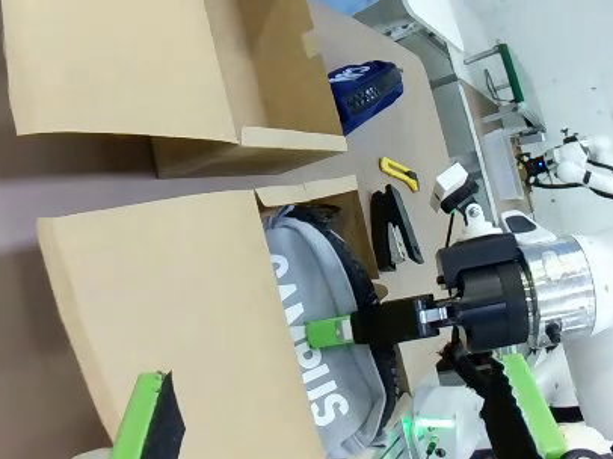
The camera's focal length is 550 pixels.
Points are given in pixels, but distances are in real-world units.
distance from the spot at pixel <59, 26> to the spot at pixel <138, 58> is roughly six centimetres
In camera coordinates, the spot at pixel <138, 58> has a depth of thirty-one centimetres.
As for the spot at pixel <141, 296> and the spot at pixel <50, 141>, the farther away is the spot at pixel <50, 141>.
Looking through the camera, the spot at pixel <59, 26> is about twenty-five centimetres away.
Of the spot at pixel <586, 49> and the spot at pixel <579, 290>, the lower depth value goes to the spot at pixel <579, 290>.
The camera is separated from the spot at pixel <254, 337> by thirty-four centimetres.
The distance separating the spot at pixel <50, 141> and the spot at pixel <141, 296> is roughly seventeen centimetres.
